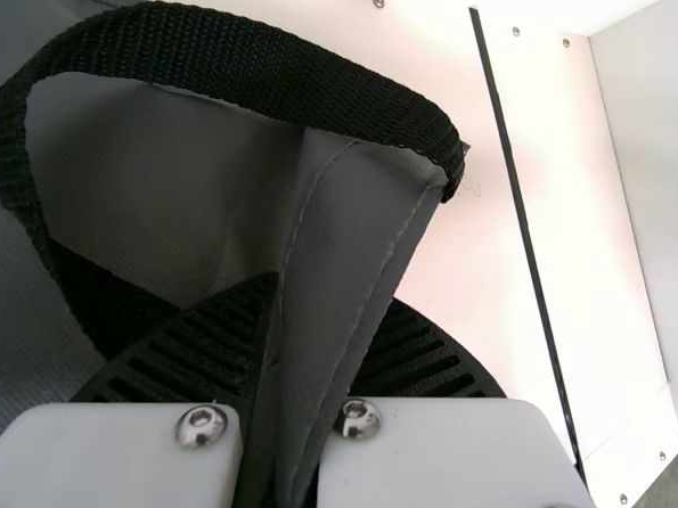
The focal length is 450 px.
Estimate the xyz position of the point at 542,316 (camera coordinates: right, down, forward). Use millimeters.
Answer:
(255, 78, 558)

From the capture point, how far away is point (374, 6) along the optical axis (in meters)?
0.47

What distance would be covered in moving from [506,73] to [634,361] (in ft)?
1.53

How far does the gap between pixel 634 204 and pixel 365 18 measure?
1.820 feet

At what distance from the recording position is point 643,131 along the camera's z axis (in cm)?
70.1

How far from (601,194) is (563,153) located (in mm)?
106

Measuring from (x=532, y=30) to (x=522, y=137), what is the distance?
0.606 ft

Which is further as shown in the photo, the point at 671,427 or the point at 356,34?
the point at 671,427

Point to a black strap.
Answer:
(255, 72)

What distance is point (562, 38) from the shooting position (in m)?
0.69

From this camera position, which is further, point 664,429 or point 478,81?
point 664,429

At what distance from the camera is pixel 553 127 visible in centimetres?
63.5

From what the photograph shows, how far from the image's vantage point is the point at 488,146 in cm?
54.5

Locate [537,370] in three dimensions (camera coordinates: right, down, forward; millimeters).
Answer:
(239, 141, 537)

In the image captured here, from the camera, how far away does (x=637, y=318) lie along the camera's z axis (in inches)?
27.43

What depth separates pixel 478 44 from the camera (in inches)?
22.20

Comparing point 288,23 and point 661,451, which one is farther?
point 661,451

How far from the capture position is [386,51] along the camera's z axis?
470mm
